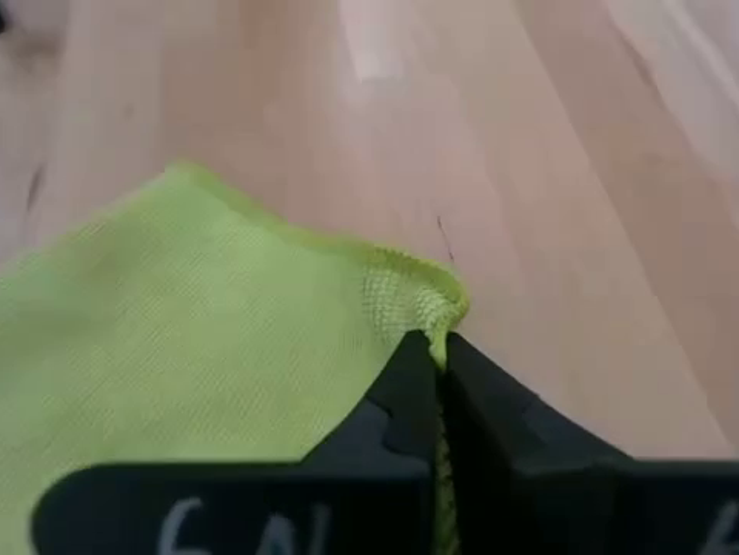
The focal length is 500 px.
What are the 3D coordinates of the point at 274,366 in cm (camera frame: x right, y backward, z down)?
(-3.1, -16.8, 3.0)

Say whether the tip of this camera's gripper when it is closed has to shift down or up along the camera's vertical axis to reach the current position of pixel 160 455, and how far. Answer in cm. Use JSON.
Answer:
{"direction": "down", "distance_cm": 3.5}

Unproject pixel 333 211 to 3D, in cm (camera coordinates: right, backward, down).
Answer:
(-1.5, -20.8, -2.7)

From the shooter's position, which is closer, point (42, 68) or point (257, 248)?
point (257, 248)

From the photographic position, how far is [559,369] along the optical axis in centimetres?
17.6

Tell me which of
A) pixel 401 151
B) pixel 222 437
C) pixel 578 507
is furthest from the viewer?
pixel 401 151

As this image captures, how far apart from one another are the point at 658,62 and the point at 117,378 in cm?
28.2

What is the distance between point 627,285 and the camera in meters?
0.191

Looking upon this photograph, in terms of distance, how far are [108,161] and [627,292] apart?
0.223 meters

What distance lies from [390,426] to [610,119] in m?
0.218

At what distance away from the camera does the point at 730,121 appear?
230mm

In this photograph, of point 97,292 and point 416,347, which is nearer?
point 416,347

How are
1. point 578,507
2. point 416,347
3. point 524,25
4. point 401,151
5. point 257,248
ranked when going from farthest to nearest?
point 524,25 → point 401,151 → point 257,248 → point 416,347 → point 578,507

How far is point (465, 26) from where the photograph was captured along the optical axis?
0.261m

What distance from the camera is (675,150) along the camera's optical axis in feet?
0.728

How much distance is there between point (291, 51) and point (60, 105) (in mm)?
111

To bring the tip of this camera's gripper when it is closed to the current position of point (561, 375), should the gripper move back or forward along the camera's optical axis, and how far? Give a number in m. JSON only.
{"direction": "forward", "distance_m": 0.067}

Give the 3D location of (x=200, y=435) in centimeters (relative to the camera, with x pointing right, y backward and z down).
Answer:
(-5.2, -15.8, 4.9)

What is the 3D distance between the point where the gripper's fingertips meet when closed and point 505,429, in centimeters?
4.2

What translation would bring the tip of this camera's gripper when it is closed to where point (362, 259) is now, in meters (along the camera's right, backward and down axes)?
(-0.017, -0.073, -0.025)

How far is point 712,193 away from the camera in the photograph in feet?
0.691

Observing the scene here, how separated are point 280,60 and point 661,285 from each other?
0.661 ft

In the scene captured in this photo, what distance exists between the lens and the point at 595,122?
0.753 ft

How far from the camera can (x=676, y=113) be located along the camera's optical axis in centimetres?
23.2

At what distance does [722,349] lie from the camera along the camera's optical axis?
178mm
